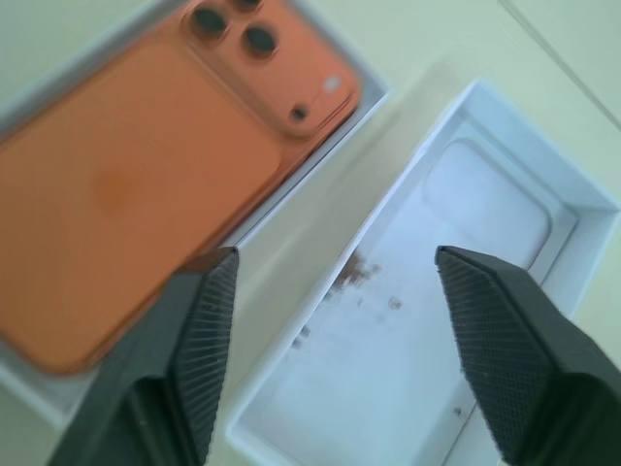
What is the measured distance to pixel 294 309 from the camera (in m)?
0.18

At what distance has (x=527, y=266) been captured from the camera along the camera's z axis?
22.0 cm

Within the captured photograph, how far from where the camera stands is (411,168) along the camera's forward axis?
208 millimetres

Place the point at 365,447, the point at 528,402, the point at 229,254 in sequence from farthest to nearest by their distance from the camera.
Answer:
the point at 365,447
the point at 229,254
the point at 528,402

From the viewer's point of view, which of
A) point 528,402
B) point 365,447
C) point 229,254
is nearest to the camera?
point 528,402

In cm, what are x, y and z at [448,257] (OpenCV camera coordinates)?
(3.7, 0.7, 9.9)

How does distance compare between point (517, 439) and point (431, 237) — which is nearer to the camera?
point (517, 439)

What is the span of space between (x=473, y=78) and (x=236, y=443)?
0.799 ft

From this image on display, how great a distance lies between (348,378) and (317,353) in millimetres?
19

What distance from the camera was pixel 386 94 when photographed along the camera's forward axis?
21.1 centimetres

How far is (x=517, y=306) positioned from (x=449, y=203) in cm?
15.8

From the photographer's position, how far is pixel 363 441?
0.17 meters

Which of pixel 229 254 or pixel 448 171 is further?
pixel 448 171

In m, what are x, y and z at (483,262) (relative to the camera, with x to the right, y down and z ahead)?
(0.038, 0.006, 0.082)

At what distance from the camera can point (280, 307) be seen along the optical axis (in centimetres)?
18.1

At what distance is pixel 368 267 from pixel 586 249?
0.454 ft

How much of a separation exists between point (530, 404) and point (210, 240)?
0.12m

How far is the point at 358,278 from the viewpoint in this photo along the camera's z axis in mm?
191

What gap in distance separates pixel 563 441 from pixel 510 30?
0.904 ft

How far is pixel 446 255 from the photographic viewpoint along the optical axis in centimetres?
10.0

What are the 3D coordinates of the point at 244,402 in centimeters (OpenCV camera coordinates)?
(-2.6, 7.3, 16.4)

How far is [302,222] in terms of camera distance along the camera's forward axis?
192 millimetres
